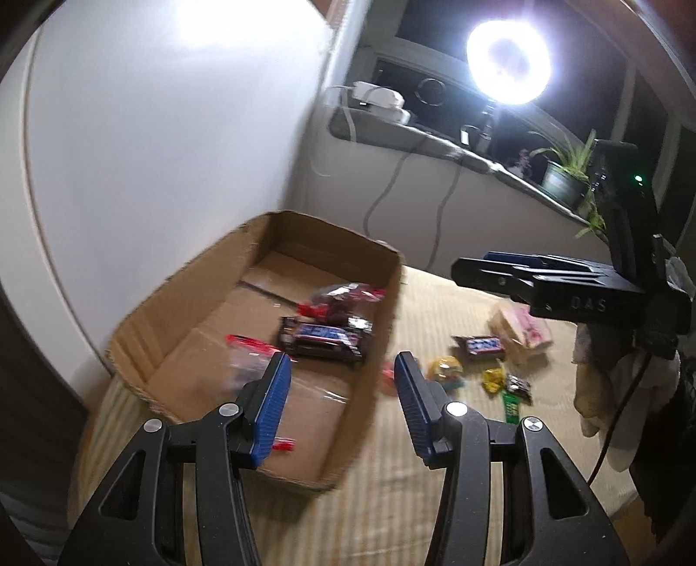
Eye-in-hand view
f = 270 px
The actual distance between pixel (452, 71) and pixel (145, 131) is close to 139.5 centimeters.
The difference in camera distance, pixel (452, 71) minus pixel (518, 429), is 83.7 centimeters.
Between pixel (472, 109) and pixel (505, 388), the distance is 138.9 centimeters.
Looking through the camera, pixel (301, 227) is about 31.9 centimeters away.
The estimated depth of pixel (145, 131) from the camera is 13.4 centimeters.
A string stretched from pixel (286, 148) to pixel (518, 429) would measure 56.4 centimeters.
